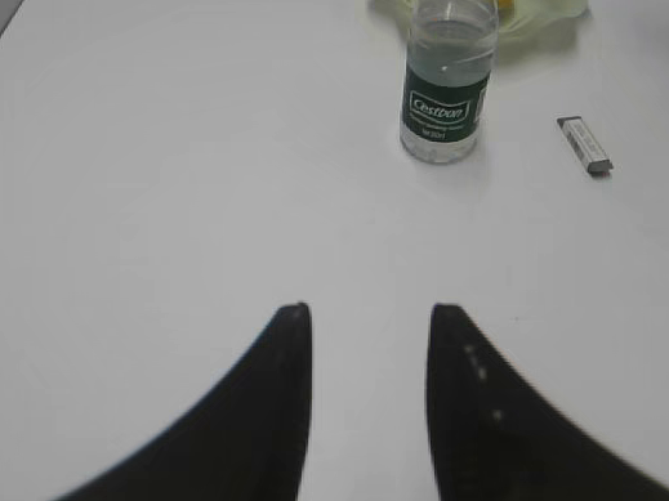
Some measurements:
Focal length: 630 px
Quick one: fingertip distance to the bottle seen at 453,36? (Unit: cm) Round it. 31 cm.
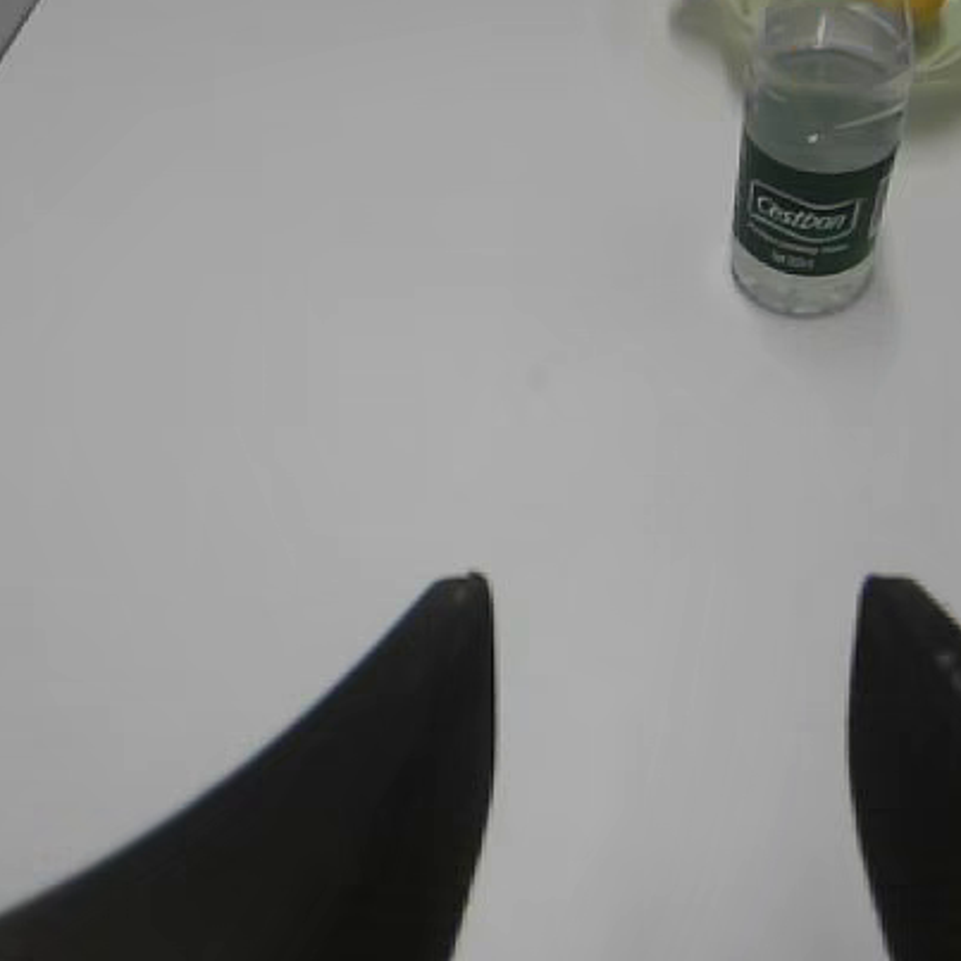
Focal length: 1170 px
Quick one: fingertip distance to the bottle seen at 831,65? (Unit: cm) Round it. 31 cm.
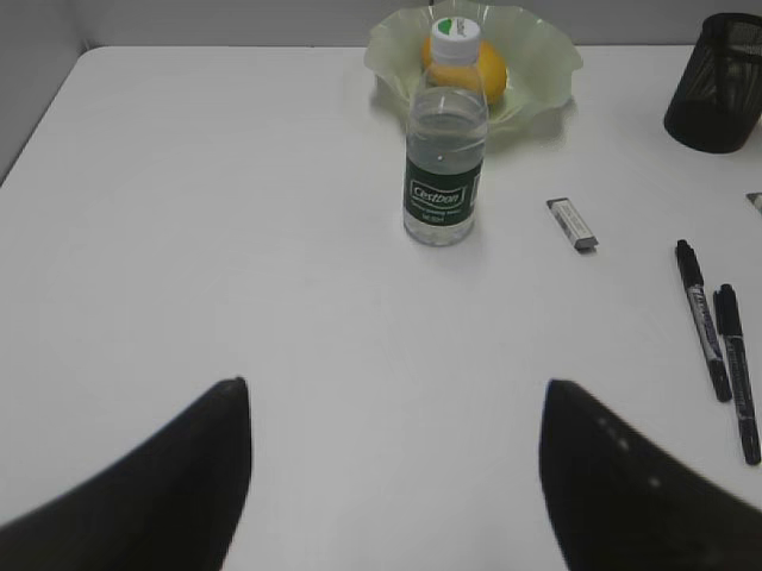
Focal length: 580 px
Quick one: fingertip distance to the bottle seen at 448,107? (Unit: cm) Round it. 31 cm.
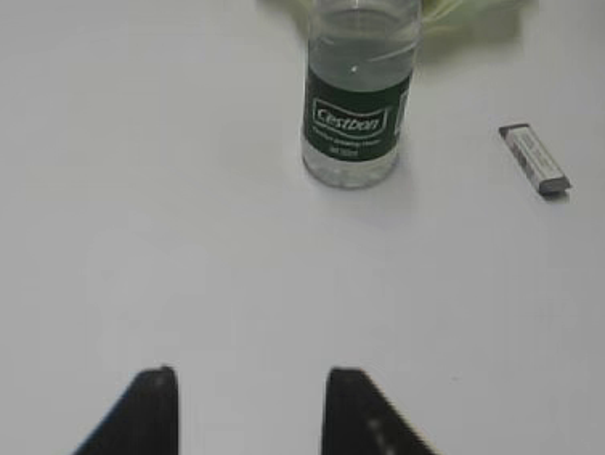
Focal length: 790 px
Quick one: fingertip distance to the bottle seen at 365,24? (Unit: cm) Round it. 31 cm.
